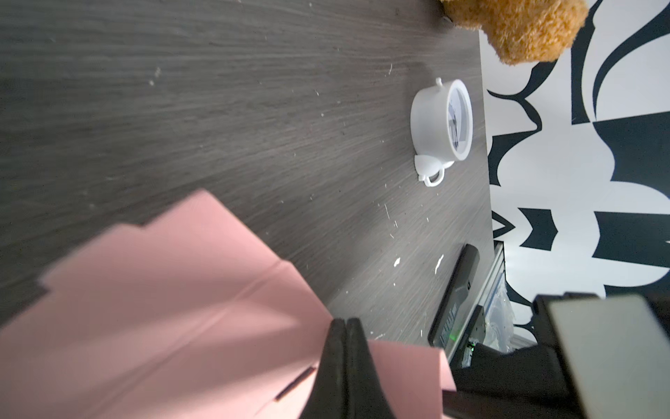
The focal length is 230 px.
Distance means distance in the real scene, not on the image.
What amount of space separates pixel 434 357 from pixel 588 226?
614 millimetres

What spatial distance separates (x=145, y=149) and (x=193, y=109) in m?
0.028

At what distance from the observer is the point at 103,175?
0.318ft

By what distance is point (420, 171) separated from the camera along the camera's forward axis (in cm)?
28.1

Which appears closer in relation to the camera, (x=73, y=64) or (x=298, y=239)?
(x=73, y=64)

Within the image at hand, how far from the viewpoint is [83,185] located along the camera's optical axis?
0.093 metres

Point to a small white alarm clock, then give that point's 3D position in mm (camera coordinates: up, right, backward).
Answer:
(440, 121), at (77, 103, -248)

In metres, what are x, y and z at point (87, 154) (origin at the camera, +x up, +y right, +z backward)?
(0.017, -0.103, -0.094)

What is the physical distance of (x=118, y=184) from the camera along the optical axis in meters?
0.100

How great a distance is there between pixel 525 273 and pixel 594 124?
348mm

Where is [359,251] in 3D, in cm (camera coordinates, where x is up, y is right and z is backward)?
(-4.4, 1.4, -21.2)

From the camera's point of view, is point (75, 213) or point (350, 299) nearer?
point (75, 213)

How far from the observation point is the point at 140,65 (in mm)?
104

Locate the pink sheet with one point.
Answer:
[163,308]

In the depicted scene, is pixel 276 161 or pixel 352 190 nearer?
pixel 276 161

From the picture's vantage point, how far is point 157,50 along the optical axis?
4.26 inches

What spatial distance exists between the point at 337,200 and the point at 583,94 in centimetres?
52.8

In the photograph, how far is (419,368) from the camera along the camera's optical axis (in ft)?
0.284

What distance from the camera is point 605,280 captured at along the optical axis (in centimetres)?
49.4
